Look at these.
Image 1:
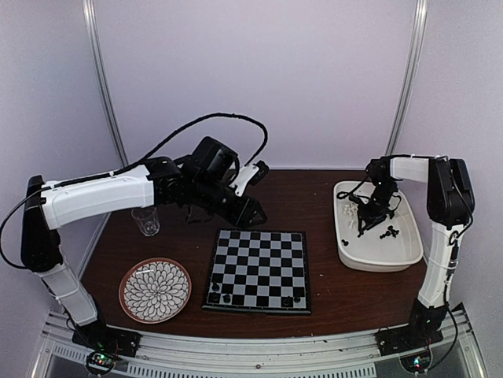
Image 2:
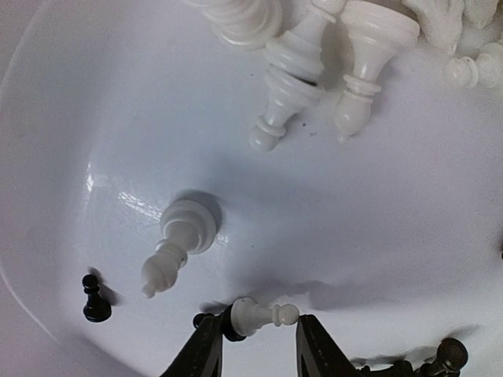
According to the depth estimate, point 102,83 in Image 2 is 7.3 centimetres from the camera.
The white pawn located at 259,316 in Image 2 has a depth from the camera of 9.4 centimetres.
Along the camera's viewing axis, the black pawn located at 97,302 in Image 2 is 11.0 centimetres out.
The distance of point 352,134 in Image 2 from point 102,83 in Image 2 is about 7.9 centimetres.
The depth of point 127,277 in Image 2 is 10.8 centimetres.
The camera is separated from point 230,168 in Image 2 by 8.1 centimetres.
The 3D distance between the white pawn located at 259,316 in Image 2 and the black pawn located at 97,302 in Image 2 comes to 8.4 centimetres.
